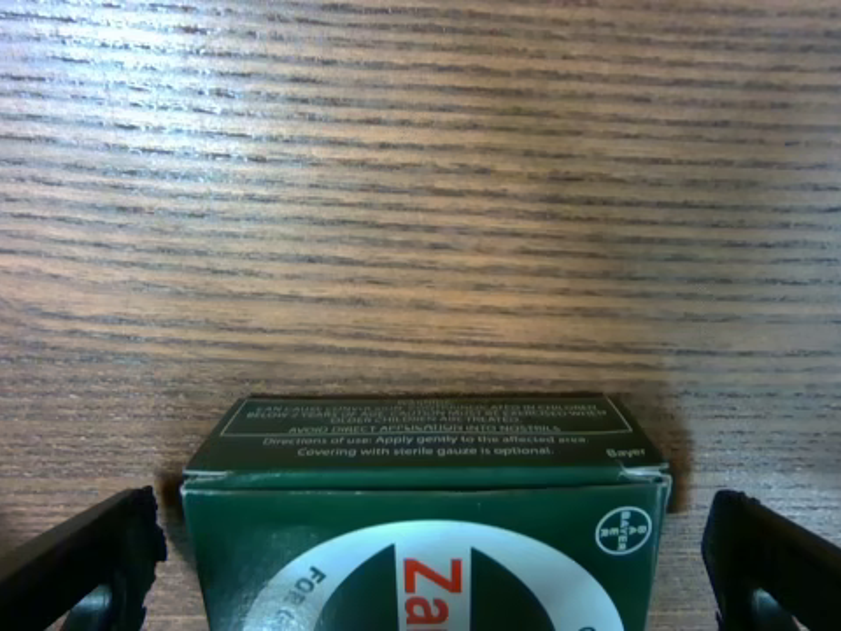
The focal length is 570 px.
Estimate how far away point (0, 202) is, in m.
0.09
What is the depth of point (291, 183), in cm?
8.6
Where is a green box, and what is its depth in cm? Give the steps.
Pixel: (447, 514)
Endpoints: (186, 512), (663, 512)
Span in the image = 663 - 186 = 477 px
True span ≈ 6.2 cm
Distance = focal length · true span / span in the image = 570 · 6.2 / 477 = 7.4 cm
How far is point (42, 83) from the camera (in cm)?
8.2
